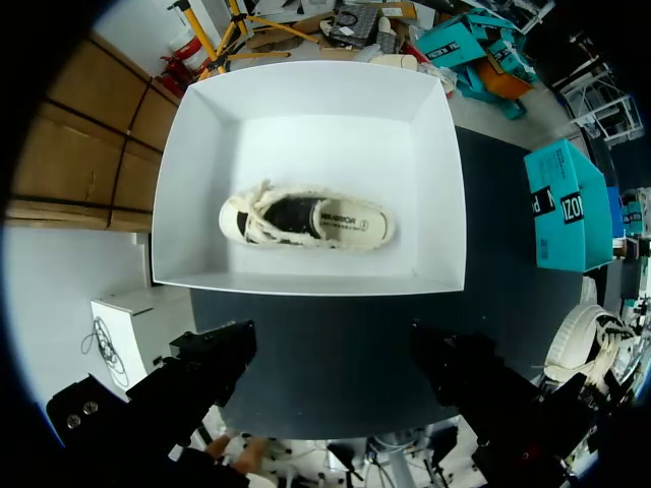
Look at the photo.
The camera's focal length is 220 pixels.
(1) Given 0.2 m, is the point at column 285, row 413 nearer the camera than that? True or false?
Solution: false
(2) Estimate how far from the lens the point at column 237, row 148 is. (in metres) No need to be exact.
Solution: 0.34 m
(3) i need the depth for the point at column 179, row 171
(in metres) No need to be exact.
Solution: 0.23 m
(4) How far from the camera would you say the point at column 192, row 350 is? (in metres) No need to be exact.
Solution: 0.06 m
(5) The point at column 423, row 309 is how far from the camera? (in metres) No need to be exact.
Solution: 0.35 m
